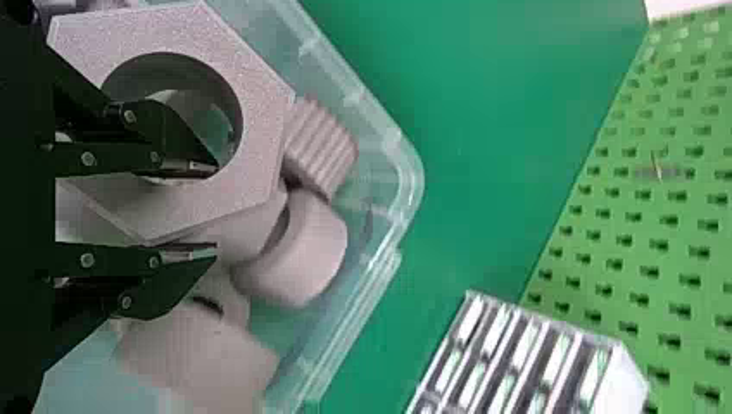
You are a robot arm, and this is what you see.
* **greater camera distance (point (662, 333), point (649, 109)):** point (649, 109)
* **point (359, 325) vs point (701, 128) nearer camera:** point (359, 325)
* **depth reading for point (487, 273) (inches):** 24.6
* **far object point (316, 252) vs point (517, 302):** point (517, 302)
